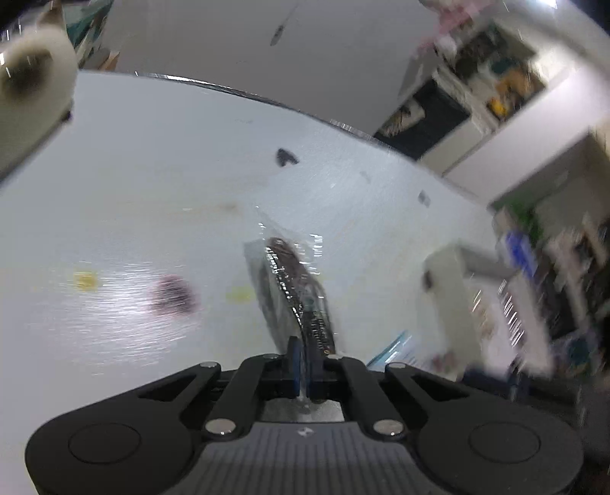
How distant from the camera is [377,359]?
0.242 m

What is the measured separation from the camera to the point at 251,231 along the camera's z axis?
0.756 feet

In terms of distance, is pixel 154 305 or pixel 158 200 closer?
pixel 154 305

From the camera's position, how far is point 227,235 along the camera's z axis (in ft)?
0.712

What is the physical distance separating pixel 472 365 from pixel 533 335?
1.054 ft

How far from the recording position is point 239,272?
8.24 inches

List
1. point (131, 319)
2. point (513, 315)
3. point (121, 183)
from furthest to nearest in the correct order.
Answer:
1. point (513, 315)
2. point (121, 183)
3. point (131, 319)

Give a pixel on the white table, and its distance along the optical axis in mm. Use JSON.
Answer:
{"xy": [152, 171], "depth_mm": 203}

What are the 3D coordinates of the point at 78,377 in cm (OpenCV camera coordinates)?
(-13.4, 5.9, 12.1)

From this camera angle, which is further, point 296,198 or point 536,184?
point 536,184

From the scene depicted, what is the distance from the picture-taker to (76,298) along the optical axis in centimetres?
13.8

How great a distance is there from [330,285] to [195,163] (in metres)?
0.165

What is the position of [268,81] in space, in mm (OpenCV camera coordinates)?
(-123, -694, 820)

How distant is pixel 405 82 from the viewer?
872 millimetres

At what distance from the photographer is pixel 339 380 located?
0.322ft

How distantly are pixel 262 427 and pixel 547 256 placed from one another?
2003mm

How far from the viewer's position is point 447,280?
1.024 feet

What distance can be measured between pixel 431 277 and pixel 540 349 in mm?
352
